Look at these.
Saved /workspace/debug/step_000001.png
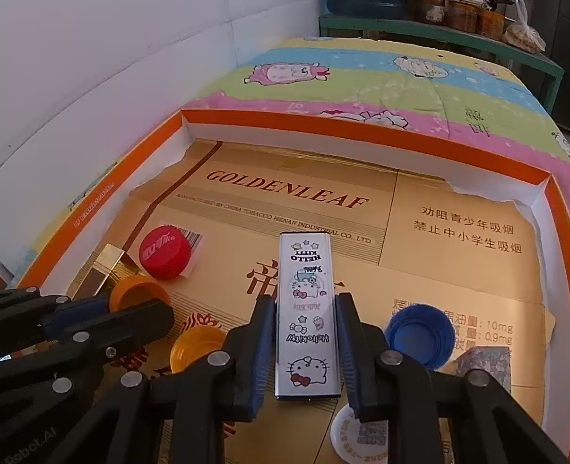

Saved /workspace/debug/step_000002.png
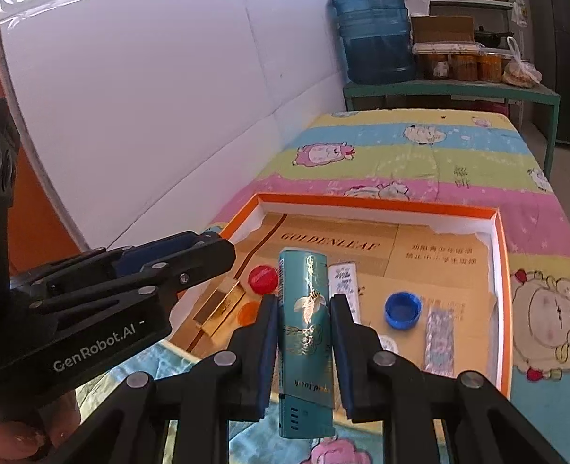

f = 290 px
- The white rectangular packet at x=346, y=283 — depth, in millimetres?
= 249
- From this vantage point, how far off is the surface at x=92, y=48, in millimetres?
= 226
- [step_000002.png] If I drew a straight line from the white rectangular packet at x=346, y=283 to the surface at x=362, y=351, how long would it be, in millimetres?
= 168
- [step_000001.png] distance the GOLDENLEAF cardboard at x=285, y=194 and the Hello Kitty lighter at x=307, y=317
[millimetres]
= 92
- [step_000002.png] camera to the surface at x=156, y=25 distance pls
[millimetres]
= 292
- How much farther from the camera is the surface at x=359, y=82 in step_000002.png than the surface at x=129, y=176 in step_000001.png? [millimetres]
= 754
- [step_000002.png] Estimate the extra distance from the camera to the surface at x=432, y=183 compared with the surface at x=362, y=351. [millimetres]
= 279
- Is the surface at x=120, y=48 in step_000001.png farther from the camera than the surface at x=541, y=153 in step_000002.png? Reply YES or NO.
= NO
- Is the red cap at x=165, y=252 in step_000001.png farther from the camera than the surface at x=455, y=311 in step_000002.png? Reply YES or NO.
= NO
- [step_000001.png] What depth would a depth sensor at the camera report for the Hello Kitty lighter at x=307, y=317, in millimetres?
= 115
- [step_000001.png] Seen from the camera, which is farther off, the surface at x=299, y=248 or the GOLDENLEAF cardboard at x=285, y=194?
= GOLDENLEAF cardboard at x=285, y=194
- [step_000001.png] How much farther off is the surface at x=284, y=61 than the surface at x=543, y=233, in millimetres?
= 273
